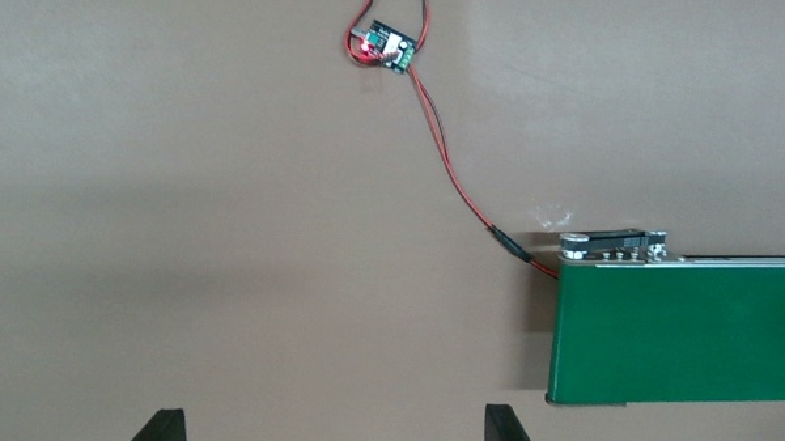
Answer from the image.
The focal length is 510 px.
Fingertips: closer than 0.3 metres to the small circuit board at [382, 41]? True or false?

false

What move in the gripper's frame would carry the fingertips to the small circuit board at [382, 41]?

right by 0.022 metres, then up by 0.215 metres, then forward by 0.356 metres

